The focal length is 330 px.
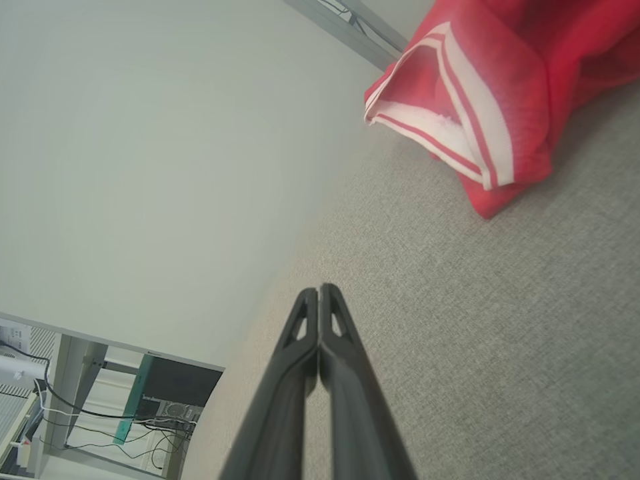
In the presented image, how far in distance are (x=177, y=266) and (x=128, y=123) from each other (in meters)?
0.334

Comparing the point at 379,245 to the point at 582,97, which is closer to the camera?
the point at 582,97

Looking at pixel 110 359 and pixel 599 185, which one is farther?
pixel 110 359

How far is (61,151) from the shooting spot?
2.104 ft

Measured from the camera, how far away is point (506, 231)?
177 mm

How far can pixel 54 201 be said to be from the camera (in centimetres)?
67.9

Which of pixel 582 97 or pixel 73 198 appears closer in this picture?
pixel 582 97

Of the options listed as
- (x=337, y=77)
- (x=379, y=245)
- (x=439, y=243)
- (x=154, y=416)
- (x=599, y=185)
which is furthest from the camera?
(x=154, y=416)

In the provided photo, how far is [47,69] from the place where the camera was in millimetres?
578

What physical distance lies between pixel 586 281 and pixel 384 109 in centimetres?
19.5

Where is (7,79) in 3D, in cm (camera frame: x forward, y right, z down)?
(57.0, -55.1, -28.4)

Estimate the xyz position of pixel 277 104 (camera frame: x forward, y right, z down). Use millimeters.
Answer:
(686, -87, -274)

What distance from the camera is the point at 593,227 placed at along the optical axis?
0.142 metres

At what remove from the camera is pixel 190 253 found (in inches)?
31.45

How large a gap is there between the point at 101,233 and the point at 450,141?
0.787 m

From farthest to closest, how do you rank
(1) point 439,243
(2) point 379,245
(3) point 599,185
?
(2) point 379,245
(1) point 439,243
(3) point 599,185

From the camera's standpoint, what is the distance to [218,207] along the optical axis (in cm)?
76.1

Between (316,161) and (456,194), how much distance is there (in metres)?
0.562

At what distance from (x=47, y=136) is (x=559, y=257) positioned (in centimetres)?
81.9

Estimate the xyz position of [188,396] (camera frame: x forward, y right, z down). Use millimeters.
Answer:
(1414, -597, 705)

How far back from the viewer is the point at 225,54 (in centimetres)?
63.0

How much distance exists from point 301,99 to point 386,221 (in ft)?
1.645

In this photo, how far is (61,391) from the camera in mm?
998
